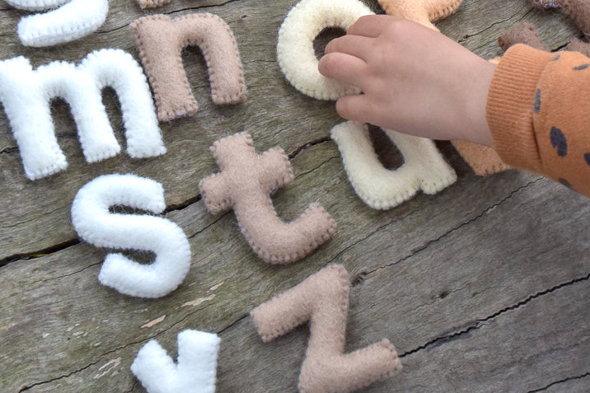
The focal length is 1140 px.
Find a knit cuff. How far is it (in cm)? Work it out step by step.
Position in the image: (516, 106)
Edge pixels: (513, 165), (518, 44)
Size in the image = sqrt((518 - 513)^2 + (165 - 44)^2) = 121 px
Real size: about 5.7 cm
Distance from the camera = focal length * real size / size in the image = 1140 * 5.7 / 121 = 53.7 cm
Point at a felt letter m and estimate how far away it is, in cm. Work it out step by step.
Position in the image: (82, 105)
Edge pixels: (1, 102), (155, 114)
Size in the image = sqrt((155 - 1)^2 + (114 - 102)^2) = 154 px
Real size: about 7.7 cm
Distance from the camera = focal length * real size / size in the image = 1140 * 7.7 / 154 = 57.0 cm
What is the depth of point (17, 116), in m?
0.566
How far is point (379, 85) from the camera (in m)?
0.565
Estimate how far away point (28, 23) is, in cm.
58.2
